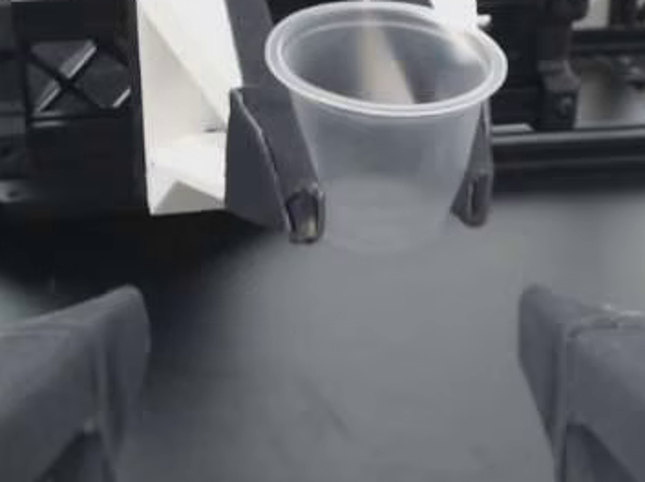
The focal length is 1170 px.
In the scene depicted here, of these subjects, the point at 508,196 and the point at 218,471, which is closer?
the point at 218,471

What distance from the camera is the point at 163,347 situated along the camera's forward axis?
457mm

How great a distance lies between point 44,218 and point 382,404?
0.212 m

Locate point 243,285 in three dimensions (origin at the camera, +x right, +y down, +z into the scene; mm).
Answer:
(-33, 19, 495)

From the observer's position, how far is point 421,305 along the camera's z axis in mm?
475

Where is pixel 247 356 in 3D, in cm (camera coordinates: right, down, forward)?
(-2.9, 4.5, 44.9)

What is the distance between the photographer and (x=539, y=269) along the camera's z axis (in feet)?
1.636

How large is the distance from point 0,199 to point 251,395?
0.583 feet

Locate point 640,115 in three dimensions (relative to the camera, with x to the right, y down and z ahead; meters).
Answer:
(0.177, -0.070, 0.645)

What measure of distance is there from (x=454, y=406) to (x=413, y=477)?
41 millimetres

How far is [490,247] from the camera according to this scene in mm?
517

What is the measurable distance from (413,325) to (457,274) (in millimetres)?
44

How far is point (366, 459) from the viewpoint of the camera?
394 millimetres

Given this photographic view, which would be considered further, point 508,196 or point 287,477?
point 508,196

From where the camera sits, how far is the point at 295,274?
502 mm

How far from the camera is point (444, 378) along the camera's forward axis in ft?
1.414

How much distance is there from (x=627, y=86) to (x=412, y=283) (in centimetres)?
26.4

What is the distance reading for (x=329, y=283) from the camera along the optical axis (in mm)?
494

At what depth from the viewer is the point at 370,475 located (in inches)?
15.25
